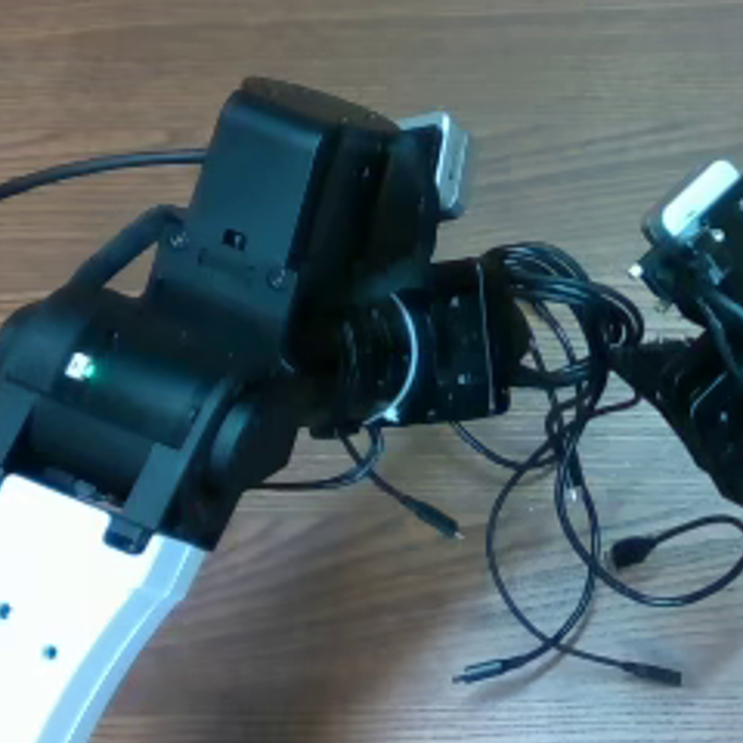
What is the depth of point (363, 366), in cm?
53.1
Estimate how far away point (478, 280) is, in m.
0.564
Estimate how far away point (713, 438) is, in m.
0.584
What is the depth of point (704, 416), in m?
0.578
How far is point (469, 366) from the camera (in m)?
0.567
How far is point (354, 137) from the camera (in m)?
0.478
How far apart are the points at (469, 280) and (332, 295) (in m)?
0.060
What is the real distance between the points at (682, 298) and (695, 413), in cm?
10.8
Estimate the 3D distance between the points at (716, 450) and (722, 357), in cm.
3.9
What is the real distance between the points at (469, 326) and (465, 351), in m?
0.010
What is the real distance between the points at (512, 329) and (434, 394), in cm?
8.8
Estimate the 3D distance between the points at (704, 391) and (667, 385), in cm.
2.0
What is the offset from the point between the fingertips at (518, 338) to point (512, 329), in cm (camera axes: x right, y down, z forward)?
-0.2, -0.5, -1.7
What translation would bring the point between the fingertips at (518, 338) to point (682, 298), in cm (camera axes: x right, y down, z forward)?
7.8, -1.9, -0.1
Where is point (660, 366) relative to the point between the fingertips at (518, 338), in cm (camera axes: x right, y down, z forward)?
6.4, 1.1, -7.2
